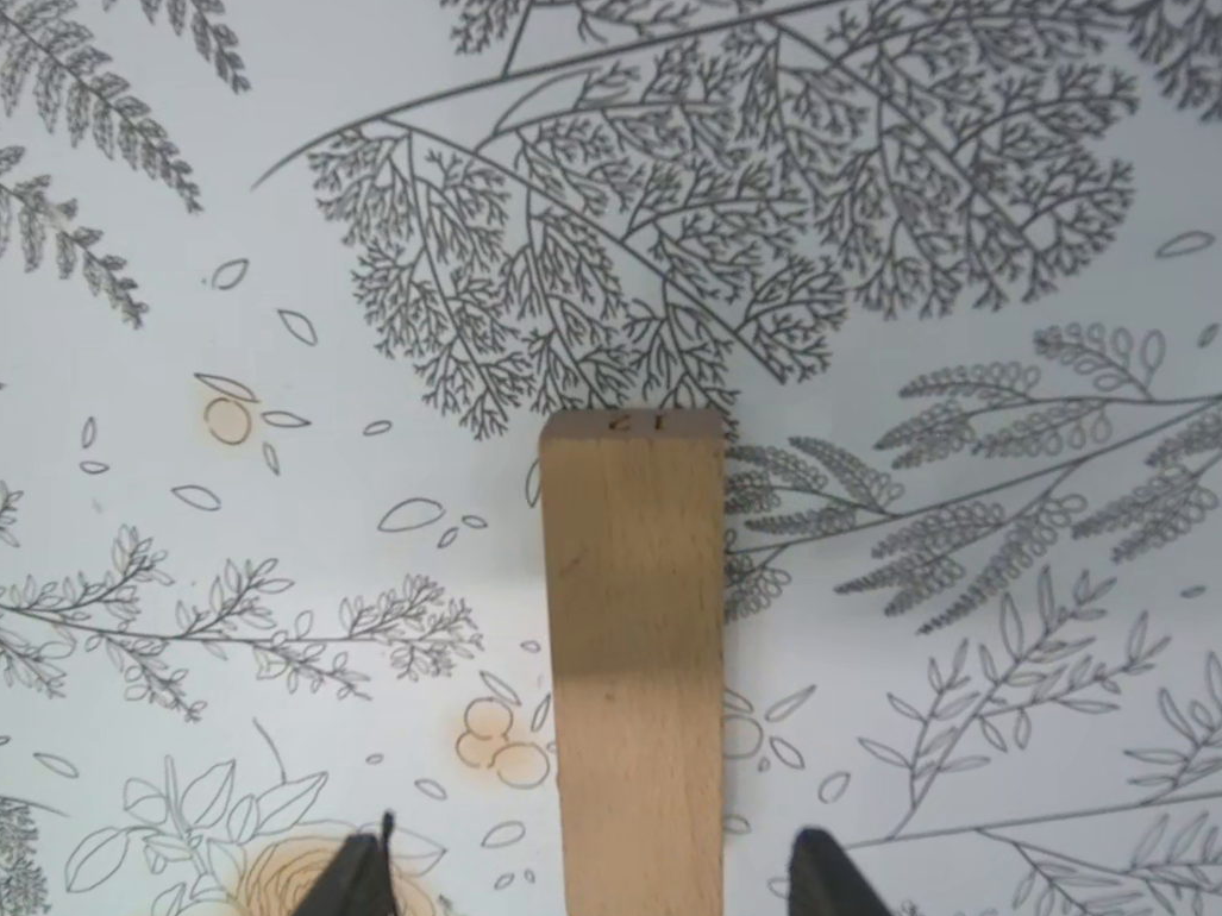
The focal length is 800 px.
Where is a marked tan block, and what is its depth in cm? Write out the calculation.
Location: (632, 470)
Opposite edges: (552, 669), (722, 669)
Apparent size = 722 - 552 = 170 px
Physical size ~ 2.4 cm
Depth = focal length * physical size / apparent size = 800 * 2.4 / 170 = 11.3 cm
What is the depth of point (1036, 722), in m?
0.123
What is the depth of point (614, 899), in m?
0.126
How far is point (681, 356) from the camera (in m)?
0.115
